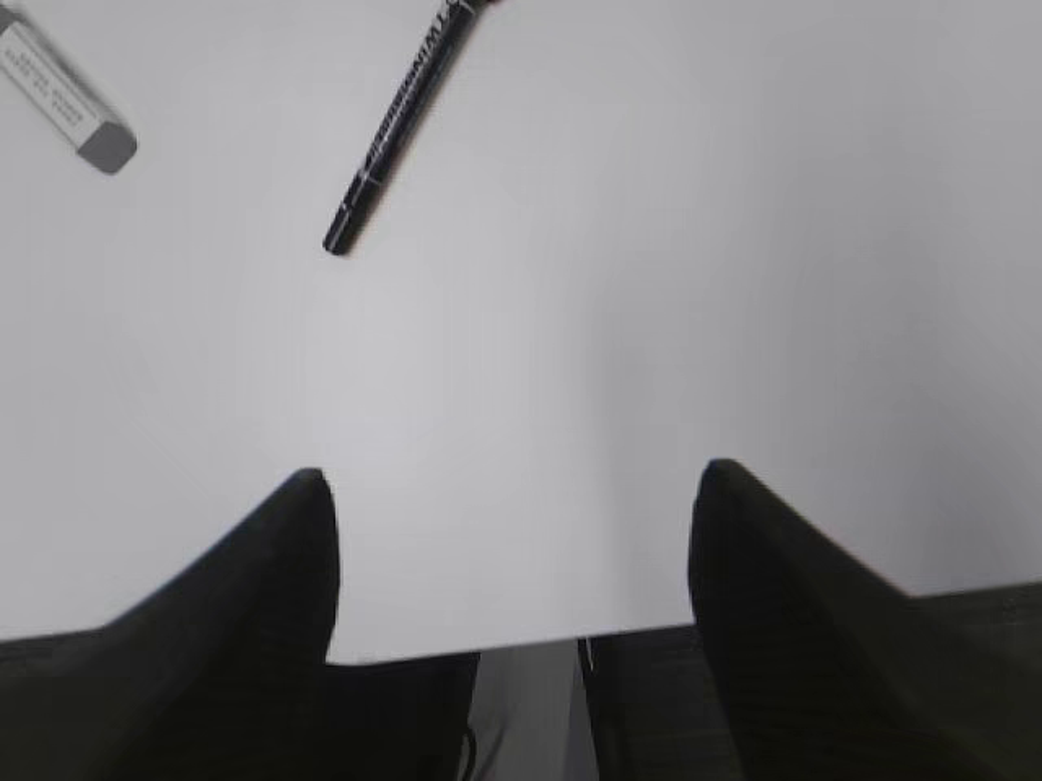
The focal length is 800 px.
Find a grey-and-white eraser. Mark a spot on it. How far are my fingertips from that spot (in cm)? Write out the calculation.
Where the fingertips would meet: at (516, 527), depth ≈ 12.1 cm
Grey-and-white eraser: at (103, 139), depth ≈ 26.5 cm
Ahead = object depth − fingertip depth = 26.5 − 12.1 = 14.4 cm
Right of the fingertips ≈ -13.7 cm
Down from the fingertips ≈ -9.8 cm
Straight-line distance = √(ahead² + right² + down²) = √(14.4² + (-13.7)² + (-9.8)²) = 22.2 cm
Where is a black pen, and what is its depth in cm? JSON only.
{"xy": [375, 171], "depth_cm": 26.1}
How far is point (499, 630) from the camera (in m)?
0.279
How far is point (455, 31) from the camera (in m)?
0.257
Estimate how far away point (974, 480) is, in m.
0.266
